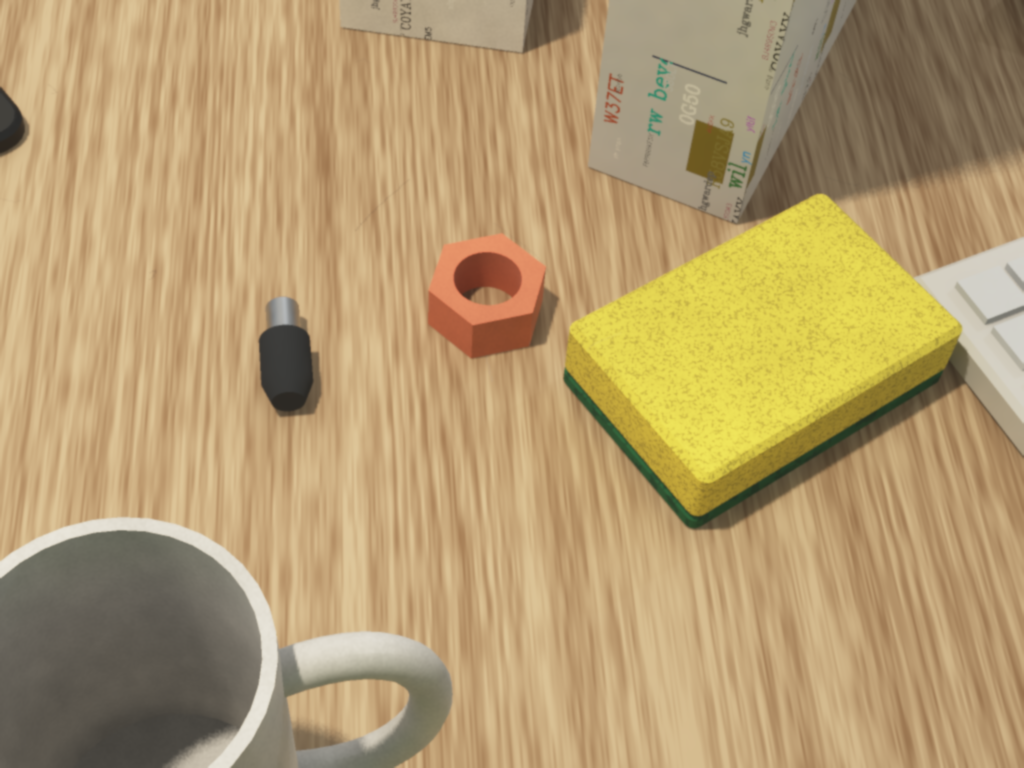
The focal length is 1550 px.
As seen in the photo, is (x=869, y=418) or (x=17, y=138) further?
(x=17, y=138)

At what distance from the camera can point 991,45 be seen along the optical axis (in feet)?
1.85

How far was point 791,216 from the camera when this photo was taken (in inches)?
18.64

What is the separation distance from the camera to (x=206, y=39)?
54.5 cm

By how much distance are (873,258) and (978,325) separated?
3.9 centimetres

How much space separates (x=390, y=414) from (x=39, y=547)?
0.511 ft

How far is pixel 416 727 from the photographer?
353 mm

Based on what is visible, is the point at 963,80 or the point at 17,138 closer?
the point at 17,138

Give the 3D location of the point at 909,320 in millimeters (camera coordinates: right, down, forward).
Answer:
(116, -19, 452)

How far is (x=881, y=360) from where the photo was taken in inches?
17.45

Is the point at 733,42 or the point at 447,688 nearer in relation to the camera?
the point at 447,688

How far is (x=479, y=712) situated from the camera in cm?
40.5

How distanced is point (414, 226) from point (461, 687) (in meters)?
0.16

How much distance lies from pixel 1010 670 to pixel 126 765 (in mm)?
234

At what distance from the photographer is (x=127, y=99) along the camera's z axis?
0.53 meters

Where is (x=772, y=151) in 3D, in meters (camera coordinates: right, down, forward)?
(0.087, -0.078, 0.519)

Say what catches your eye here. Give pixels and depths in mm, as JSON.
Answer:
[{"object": "plug", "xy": [285, 356], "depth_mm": 449}, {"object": "sponge", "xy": [757, 357], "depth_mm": 442}]

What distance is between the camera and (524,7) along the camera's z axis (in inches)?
20.93
